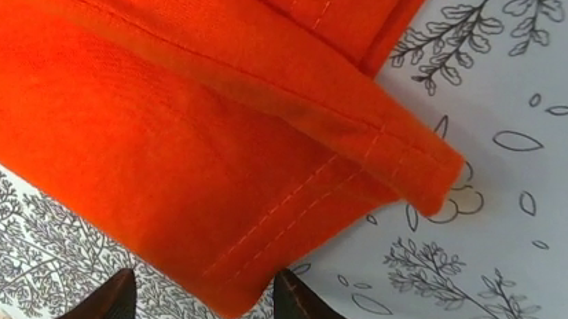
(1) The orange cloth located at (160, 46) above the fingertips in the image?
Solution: yes
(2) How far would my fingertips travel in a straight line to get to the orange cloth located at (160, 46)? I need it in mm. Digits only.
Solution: 65
